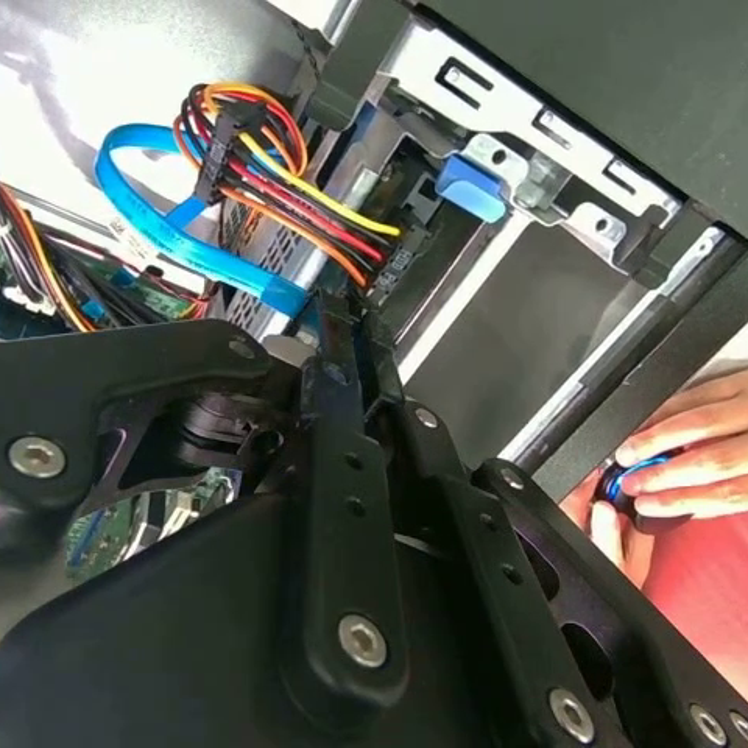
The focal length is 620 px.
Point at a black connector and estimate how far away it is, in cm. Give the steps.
Pixel: (239, 116)
Edges: (196, 196), (250, 103)
Size in the image = √((250 - 196)² + (196 - 103)²) = 108 px
True size ≈ 2.5 cm
Distance from the camera = focal length × true size / size in the image = 620 × 2.5 / 108 = 14.4 cm
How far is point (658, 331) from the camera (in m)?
0.16
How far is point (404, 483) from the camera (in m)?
0.11
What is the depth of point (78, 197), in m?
0.29
